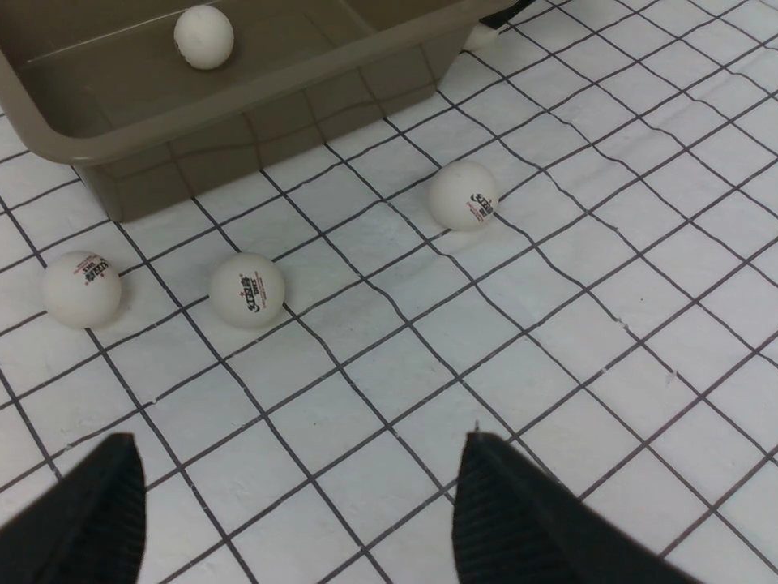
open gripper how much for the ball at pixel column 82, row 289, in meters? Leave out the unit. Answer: 0.039
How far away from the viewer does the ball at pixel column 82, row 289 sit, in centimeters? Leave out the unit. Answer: 36.5
